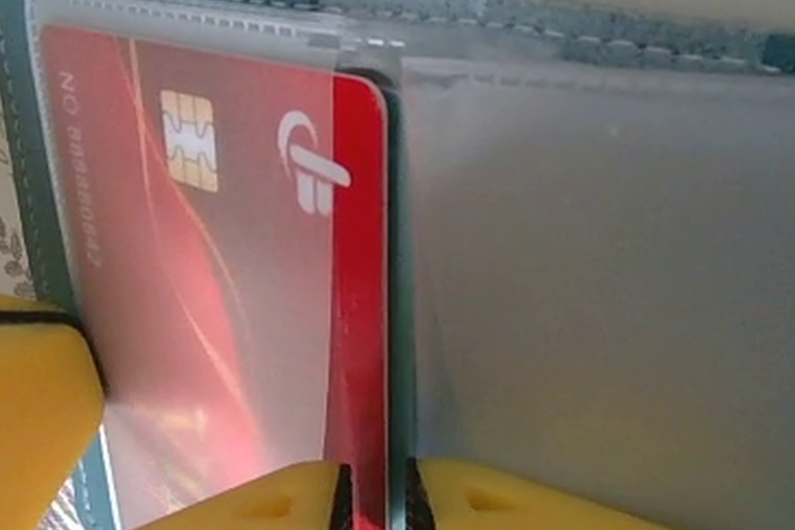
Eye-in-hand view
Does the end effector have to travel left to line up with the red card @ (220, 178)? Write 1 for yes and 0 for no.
1
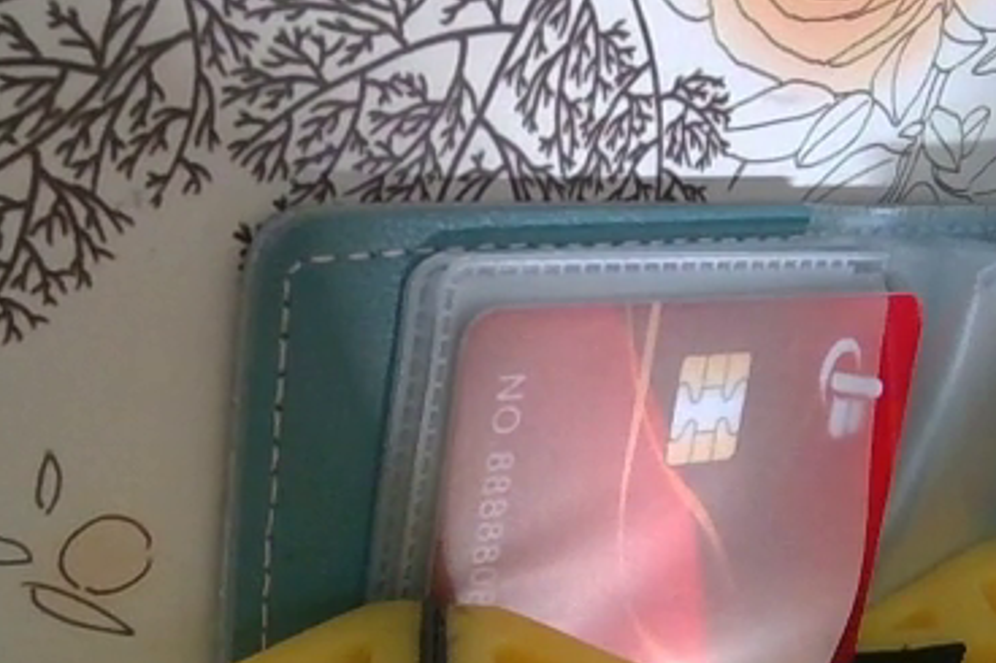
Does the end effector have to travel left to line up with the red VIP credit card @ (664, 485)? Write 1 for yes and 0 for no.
0
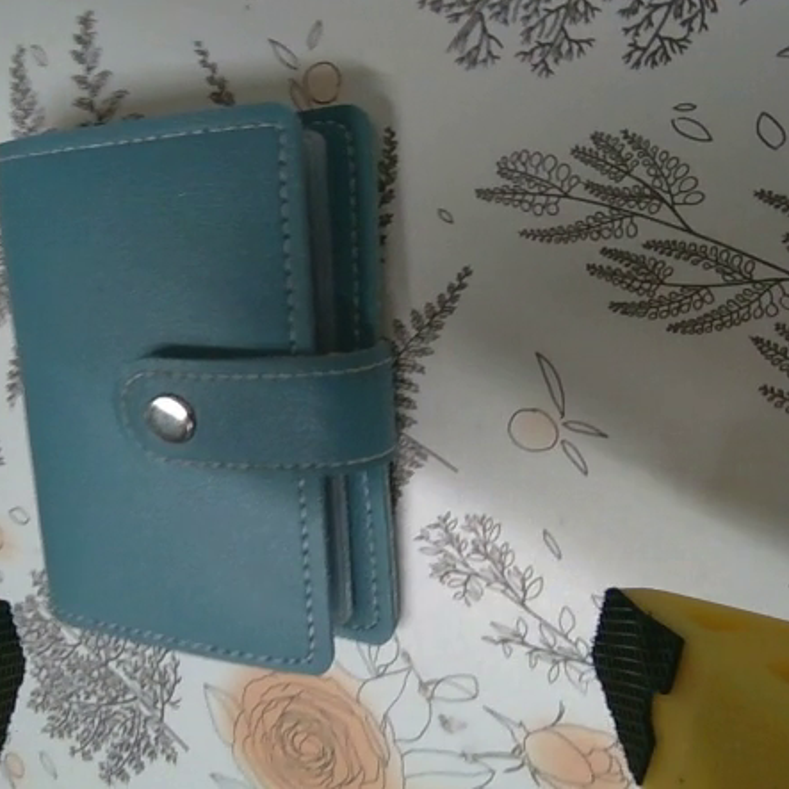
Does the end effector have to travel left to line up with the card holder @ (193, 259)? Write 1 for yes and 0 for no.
1
